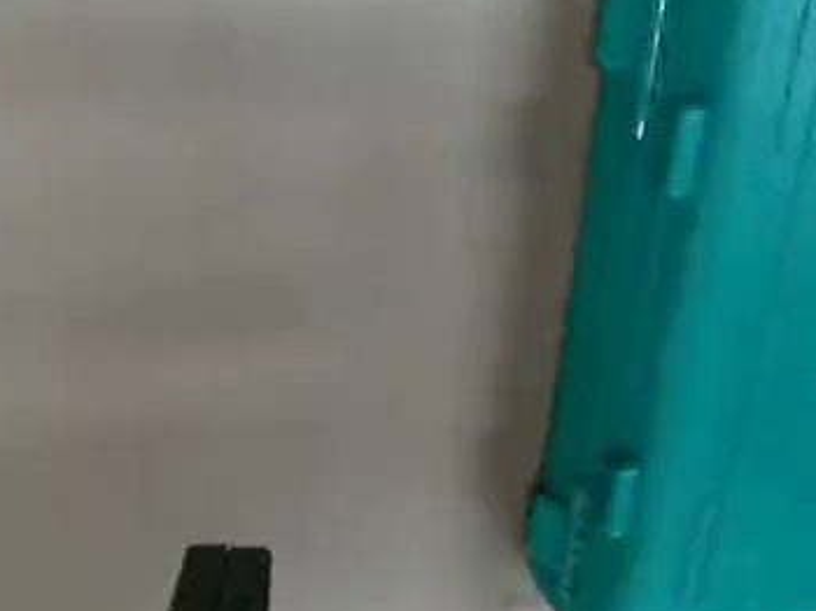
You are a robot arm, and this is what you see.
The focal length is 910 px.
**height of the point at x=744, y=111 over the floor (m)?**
The point at x=744, y=111 is 0.069 m above the floor.

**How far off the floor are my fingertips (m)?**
To bring its tips level with the floor, the hand must descend 0.191 m.

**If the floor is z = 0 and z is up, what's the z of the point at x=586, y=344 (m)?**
The point at x=586, y=344 is 0.021 m above the floor.

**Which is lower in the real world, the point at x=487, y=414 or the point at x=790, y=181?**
The one that's lower is the point at x=487, y=414.

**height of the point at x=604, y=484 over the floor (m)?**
Relative to the floor, the height of the point at x=604, y=484 is 0.048 m.

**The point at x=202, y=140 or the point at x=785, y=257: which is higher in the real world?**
Of the point at x=202, y=140 and the point at x=785, y=257, the point at x=785, y=257 is higher.

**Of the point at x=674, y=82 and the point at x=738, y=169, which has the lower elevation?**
Of the point at x=674, y=82 and the point at x=738, y=169, the point at x=674, y=82 is lower.

